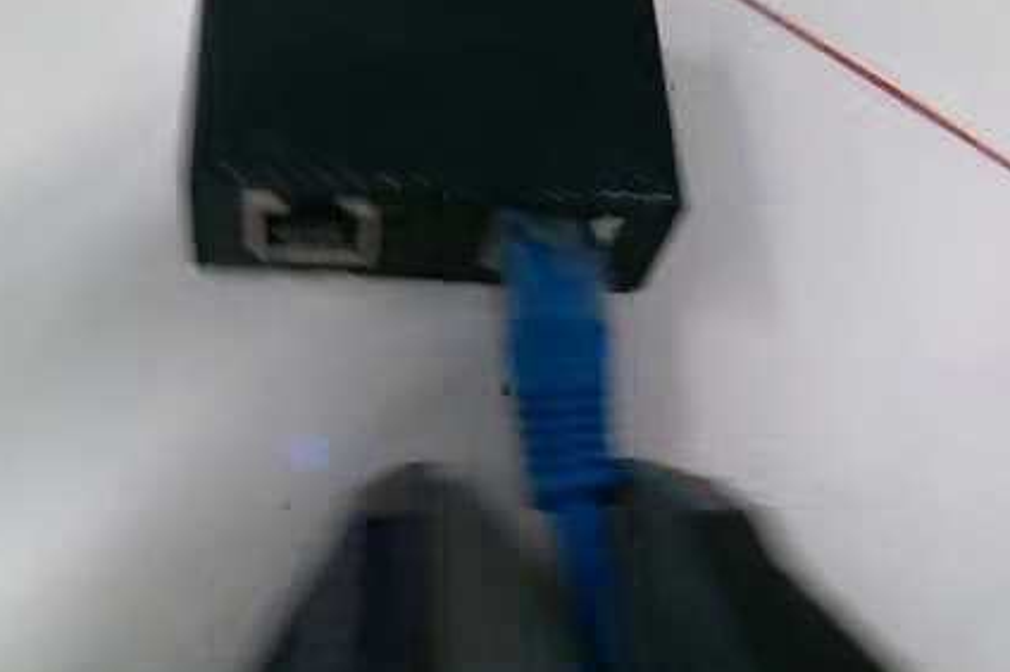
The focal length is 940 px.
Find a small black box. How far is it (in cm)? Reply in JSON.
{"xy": [420, 72], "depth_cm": 9.8}
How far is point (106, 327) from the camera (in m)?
0.108
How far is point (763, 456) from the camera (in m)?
0.112
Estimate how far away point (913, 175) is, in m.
0.136
